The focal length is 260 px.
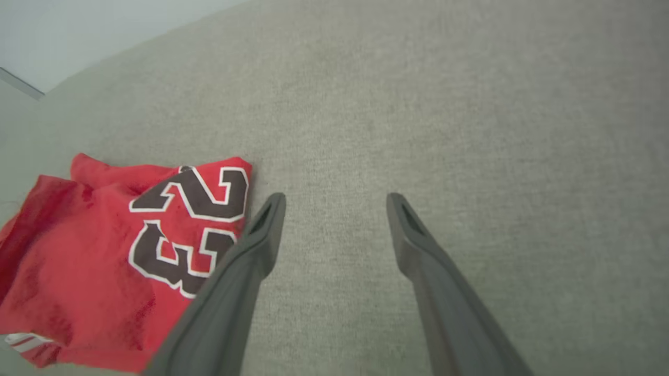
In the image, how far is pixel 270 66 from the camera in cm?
25.2

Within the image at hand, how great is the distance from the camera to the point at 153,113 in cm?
27.9

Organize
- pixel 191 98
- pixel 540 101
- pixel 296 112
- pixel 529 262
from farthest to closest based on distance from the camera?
pixel 191 98 > pixel 296 112 > pixel 540 101 > pixel 529 262

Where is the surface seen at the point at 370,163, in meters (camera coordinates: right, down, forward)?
(0.025, -0.015, 0.173)

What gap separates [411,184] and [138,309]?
194 mm

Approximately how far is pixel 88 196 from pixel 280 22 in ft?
0.87

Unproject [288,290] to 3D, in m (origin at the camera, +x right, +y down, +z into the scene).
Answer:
(-0.028, 0.066, 0.161)

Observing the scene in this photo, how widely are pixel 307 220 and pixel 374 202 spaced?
46 mm

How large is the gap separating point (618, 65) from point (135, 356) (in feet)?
1.18

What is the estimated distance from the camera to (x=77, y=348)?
0.537 feet

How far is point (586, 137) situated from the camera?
0.14m

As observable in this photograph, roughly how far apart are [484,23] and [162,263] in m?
0.30

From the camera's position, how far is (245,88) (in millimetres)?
247

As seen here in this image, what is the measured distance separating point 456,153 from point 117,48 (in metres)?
0.84

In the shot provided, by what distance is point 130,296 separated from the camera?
164 mm

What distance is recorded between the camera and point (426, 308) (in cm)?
6.8

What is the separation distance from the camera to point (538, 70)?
0.553ft

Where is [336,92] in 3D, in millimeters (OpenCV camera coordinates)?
(2, -75, 208)

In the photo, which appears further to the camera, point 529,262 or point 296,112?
point 296,112

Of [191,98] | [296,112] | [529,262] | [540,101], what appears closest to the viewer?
[529,262]

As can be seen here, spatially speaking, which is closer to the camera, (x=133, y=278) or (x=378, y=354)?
(x=378, y=354)

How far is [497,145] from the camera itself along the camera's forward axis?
155mm
